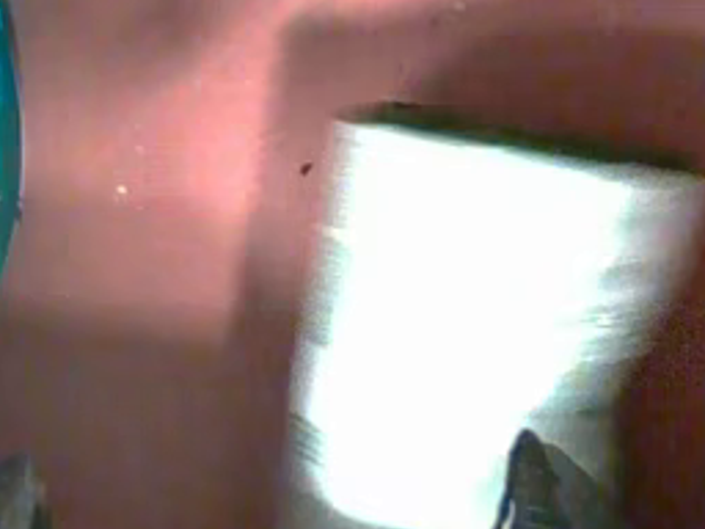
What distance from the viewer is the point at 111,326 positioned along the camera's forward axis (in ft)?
0.641

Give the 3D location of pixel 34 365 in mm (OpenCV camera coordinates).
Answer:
(-73, 23, 200)

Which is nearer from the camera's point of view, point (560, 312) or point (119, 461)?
point (560, 312)

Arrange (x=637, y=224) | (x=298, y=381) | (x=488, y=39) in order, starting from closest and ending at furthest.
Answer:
(x=637, y=224)
(x=488, y=39)
(x=298, y=381)

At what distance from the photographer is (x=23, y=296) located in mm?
197

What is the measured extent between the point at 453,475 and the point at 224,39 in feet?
0.304

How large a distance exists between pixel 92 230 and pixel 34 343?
0.031 meters

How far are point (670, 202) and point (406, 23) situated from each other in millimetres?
59

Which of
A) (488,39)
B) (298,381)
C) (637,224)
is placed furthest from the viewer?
(298,381)

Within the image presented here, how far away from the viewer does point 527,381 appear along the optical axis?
149 mm

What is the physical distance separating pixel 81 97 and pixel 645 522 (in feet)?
0.467

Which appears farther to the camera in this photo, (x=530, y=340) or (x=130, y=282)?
(x=130, y=282)

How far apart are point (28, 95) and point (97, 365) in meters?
0.062

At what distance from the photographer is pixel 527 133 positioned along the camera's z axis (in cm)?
17.3

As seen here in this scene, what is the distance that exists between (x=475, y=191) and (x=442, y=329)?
0.076 feet

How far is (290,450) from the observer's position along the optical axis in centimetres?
19.6

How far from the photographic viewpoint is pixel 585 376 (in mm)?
151

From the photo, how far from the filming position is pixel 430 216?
143mm

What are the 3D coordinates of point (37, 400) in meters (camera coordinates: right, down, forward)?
(-0.073, 0.031, 0.202)

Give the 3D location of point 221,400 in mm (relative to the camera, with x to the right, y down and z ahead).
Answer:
(-29, 29, 196)

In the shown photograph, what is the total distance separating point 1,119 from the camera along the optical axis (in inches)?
7.04

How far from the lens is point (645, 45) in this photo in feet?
0.544

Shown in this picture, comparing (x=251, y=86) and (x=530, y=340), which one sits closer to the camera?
(x=530, y=340)
